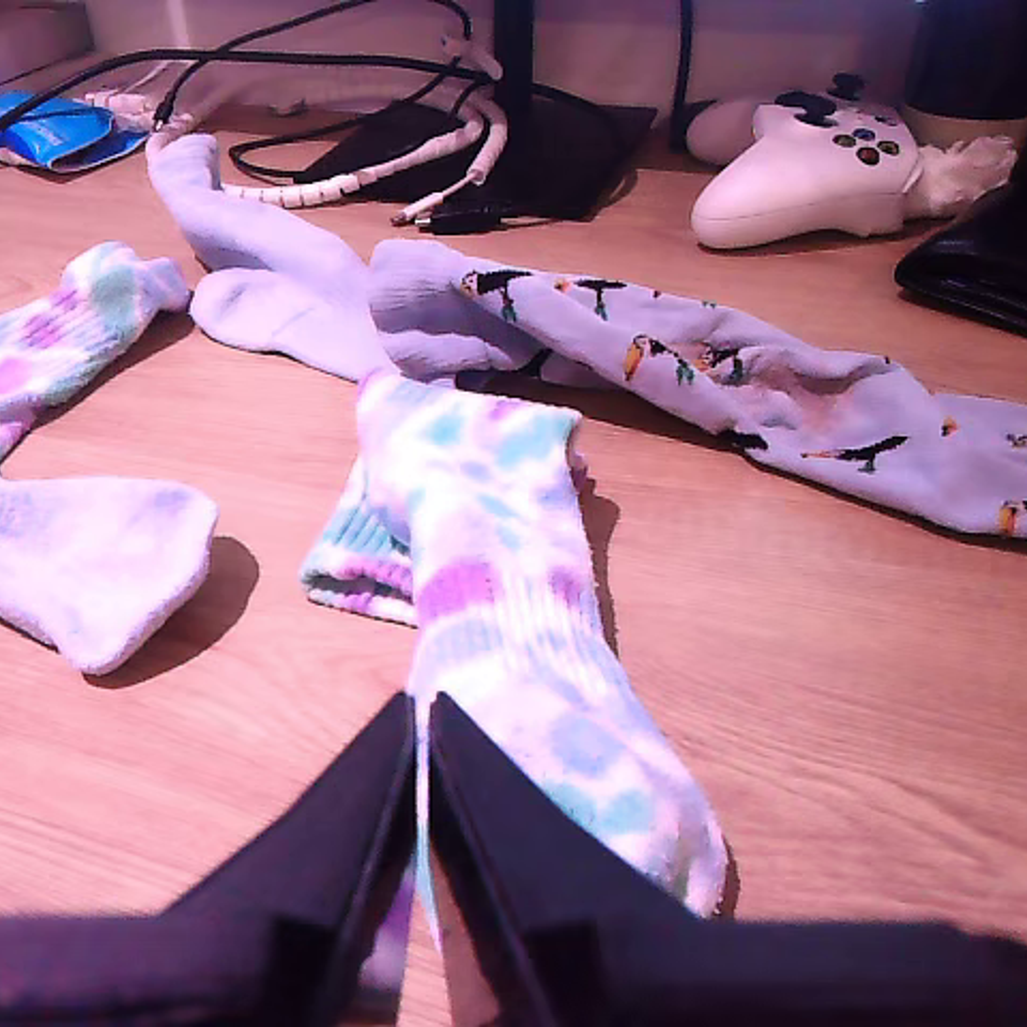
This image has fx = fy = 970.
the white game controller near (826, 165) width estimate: 9.4 centimetres
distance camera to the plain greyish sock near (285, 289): 44.3 centimetres
